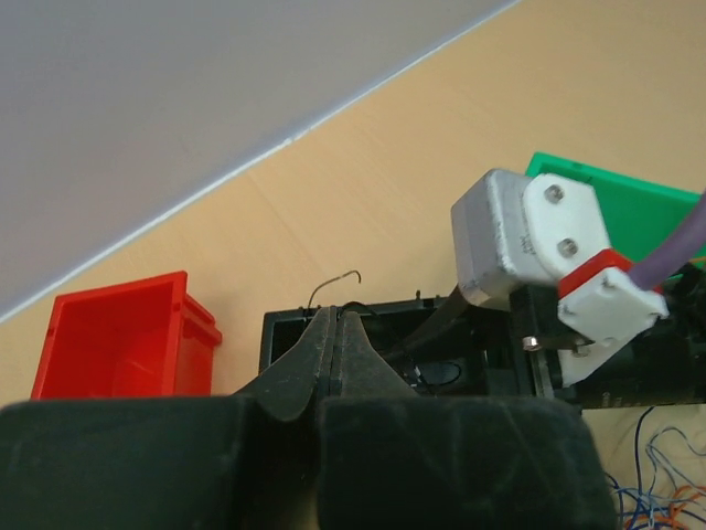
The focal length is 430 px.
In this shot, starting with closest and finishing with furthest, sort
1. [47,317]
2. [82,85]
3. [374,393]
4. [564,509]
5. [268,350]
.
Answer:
[564,509], [374,393], [268,350], [82,85], [47,317]

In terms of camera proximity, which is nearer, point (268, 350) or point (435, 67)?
point (268, 350)

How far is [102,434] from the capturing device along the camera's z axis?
0.107 feet

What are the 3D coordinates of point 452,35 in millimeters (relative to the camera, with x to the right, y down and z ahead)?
(127, -308, 560)

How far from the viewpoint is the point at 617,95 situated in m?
0.469

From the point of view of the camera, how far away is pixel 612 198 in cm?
34.1

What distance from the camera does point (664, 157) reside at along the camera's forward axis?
1.381ft

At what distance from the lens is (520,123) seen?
1.553 ft

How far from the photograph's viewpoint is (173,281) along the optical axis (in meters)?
0.352

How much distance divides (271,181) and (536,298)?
1.339ft

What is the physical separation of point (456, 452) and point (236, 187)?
50.3 cm

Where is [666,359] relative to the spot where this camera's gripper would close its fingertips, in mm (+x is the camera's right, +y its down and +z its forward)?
(133, 20, 25)

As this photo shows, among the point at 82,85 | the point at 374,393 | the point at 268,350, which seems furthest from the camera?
the point at 82,85

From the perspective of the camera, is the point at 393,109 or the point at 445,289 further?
the point at 393,109

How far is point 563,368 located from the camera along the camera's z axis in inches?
6.57

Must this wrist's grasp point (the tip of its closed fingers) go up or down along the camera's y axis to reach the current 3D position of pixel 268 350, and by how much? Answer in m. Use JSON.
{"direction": "down", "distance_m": 0.041}

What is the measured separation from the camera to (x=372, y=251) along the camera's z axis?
1.401 feet

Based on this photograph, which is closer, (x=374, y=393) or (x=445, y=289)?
(x=374, y=393)

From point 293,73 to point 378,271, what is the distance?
9.49 inches

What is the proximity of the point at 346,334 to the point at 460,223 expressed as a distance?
0.069 meters

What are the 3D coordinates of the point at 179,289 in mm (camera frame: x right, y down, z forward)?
(-143, 15, 347)

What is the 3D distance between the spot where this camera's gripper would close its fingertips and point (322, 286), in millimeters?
269

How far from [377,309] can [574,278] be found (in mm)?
194

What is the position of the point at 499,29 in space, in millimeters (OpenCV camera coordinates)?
(186, -314, 555)

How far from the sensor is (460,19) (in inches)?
21.74

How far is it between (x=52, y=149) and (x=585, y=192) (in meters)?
0.434

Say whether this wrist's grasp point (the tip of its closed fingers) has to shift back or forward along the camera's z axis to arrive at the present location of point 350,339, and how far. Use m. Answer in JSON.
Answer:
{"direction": "back", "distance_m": 0.038}
